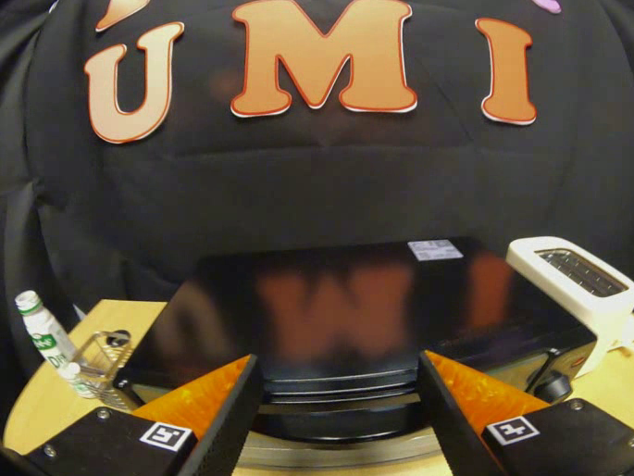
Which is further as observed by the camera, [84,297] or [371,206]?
[84,297]

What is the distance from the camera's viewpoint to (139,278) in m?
0.694

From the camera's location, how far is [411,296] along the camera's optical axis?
21.3 centimetres

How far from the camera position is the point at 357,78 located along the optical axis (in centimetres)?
48.4

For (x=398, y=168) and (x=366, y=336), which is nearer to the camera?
(x=366, y=336)

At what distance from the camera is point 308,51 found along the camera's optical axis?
0.463 meters

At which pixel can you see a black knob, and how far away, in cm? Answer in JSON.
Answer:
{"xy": [553, 387], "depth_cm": 13.9}

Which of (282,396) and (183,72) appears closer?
(282,396)

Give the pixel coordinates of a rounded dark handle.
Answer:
[340, 422]

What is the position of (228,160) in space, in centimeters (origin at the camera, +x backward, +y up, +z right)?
(-55.3, 17.1, -17.3)

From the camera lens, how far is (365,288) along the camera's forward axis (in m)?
0.230

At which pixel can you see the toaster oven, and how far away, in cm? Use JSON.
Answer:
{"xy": [345, 311], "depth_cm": 20.3}

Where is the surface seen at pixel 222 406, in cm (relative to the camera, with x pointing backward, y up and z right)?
(-9.5, -7.3, -3.7)

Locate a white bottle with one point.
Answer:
(44, 332)

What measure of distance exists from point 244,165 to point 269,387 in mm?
498

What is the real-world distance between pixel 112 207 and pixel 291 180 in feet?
1.488

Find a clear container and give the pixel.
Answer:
(102, 357)

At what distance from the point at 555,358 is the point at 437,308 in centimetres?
9.6

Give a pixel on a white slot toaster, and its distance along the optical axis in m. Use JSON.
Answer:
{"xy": [579, 289], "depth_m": 0.237}

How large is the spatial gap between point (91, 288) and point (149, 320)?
1.366 feet

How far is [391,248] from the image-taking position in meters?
0.296

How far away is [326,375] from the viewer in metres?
0.147

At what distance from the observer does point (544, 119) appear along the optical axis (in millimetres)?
505
